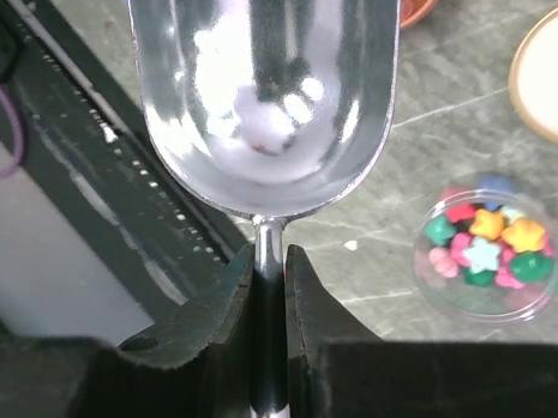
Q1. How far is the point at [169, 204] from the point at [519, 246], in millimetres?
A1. About 283 millimetres

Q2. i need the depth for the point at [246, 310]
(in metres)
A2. About 0.10 metres

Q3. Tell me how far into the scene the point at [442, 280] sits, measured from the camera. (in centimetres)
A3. About 35 centimetres

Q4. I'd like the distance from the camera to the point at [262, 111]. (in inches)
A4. About 4 inches

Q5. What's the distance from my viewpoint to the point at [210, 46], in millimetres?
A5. About 109 millimetres

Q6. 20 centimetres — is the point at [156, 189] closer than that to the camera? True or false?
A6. False

